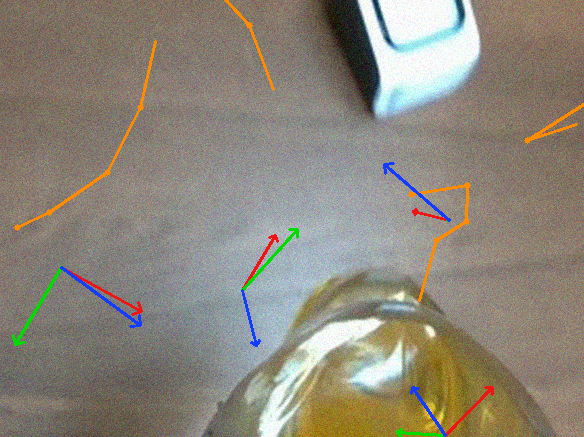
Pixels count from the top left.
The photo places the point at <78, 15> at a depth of 53.0 cm.
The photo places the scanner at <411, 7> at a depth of 49.6 cm.
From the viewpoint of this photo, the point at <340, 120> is 54.8 cm away.
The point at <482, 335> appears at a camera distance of 52.7 cm.
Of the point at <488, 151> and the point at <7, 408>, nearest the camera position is the point at <7, 408>.
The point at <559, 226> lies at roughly 56.0 cm from the camera.
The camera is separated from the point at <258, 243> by 51.3 cm.
